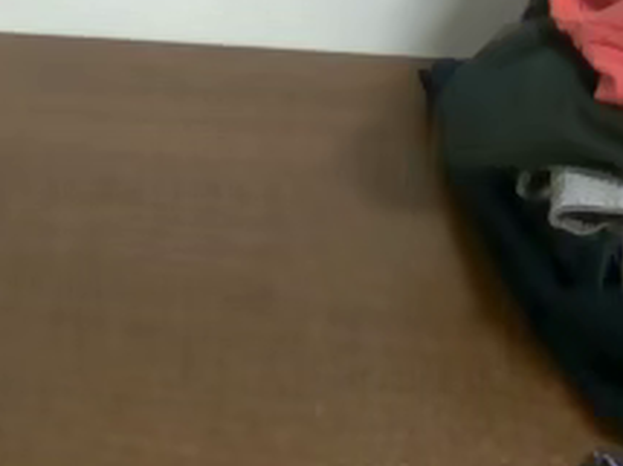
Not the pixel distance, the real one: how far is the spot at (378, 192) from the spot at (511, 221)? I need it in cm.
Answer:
Roughly 8.3 cm.
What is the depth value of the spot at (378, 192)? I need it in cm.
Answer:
About 48.4 cm.
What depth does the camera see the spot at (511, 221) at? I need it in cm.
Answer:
Approximately 41.9 cm.
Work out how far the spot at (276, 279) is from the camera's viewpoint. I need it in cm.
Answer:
I'd estimate 41.5 cm.
